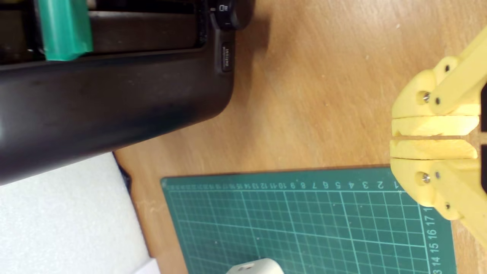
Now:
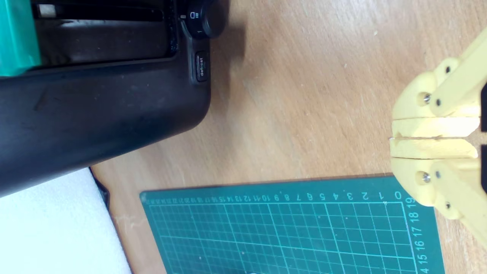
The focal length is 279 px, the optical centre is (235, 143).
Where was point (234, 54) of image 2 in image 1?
[257, 46]
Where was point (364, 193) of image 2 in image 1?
[380, 182]
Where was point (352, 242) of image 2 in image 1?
[366, 230]
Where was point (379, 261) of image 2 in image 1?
[391, 249]
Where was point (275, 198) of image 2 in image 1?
[291, 186]
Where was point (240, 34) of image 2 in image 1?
[265, 26]
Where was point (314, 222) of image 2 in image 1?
[329, 209]
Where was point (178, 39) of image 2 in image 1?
[207, 30]
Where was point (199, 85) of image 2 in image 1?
[223, 75]
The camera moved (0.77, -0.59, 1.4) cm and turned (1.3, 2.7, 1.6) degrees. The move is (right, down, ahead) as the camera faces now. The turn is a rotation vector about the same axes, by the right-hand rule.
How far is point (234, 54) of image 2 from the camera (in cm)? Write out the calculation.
Match in image 1: (257, 46)
Lens distortion: small
Corrected for the turn = (257, 46) rotated by (-1.3, -2.7, -1.6) degrees = (241, 53)
Shift in x = 241 - 234 = 7 px, too small to triangulate
Depth: about 31.0 cm
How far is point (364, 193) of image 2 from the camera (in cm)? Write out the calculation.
Match in image 1: (380, 182)
Lens distortion: small
Corrected for the turn = (380, 182) rotated by (-1.3, -2.7, -1.6) degrees = (365, 184)
Shift in y = 184 - 193 = -9 px, too small to triangulate
Depth: about 26.6 cm
